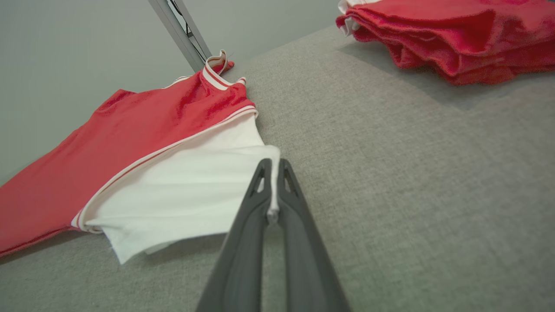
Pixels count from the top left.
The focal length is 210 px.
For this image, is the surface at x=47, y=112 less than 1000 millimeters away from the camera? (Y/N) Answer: Y
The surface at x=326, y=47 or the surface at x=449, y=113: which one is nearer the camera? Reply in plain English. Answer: Of the surface at x=326, y=47 and the surface at x=449, y=113, the lower depth value goes to the surface at x=449, y=113.
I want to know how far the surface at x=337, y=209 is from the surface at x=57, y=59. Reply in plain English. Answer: The real-world distance between the surface at x=337, y=209 and the surface at x=57, y=59 is approximately 810 millimeters.
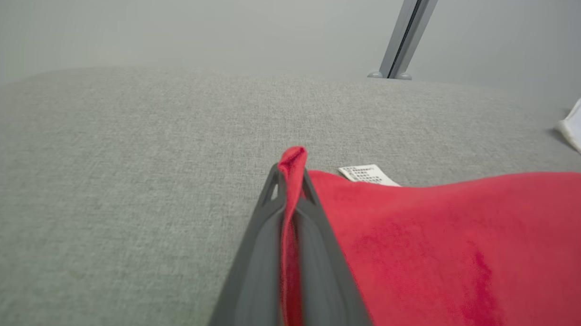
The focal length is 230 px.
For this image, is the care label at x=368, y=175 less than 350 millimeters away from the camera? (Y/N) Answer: Y
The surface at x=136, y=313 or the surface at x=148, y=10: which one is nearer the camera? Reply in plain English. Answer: Of the surface at x=136, y=313 and the surface at x=148, y=10, the lower depth value goes to the surface at x=136, y=313.
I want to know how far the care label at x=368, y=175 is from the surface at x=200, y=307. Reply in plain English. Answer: The real-world distance between the care label at x=368, y=175 and the surface at x=200, y=307 is approximately 115 millimeters.
